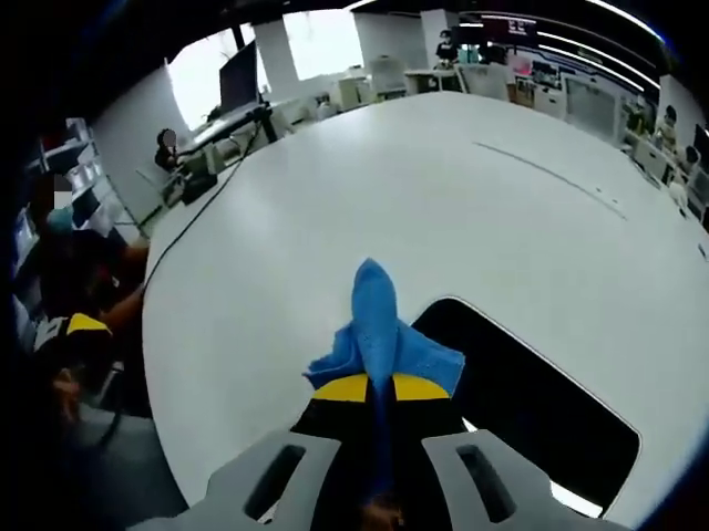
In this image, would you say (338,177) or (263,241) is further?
(338,177)

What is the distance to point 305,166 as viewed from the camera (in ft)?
1.168

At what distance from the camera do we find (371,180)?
0.282 meters

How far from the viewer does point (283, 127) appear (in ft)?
5.162

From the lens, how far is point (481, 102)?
0.597 meters

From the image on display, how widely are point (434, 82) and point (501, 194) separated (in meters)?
4.370

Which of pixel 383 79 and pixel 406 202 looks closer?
pixel 406 202

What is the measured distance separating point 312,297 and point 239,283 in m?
0.084

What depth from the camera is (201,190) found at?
0.401m

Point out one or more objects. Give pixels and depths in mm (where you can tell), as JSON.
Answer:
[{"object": "crumpled blue cleaning cloth", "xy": [378, 322], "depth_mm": 113}, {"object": "dark rectangular mirror", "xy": [532, 409]}]

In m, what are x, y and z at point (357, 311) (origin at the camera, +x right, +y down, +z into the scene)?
(-0.006, 0.021, 0.121)

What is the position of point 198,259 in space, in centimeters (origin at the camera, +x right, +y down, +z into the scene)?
(-21.9, -1.5, 24.6)

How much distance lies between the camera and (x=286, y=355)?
0.494 ft

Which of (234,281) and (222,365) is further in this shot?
(234,281)

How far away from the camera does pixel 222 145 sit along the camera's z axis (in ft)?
7.303

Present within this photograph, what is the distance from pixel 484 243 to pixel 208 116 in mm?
2923

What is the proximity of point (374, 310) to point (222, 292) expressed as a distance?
0.170m

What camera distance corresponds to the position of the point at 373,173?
0.968 feet
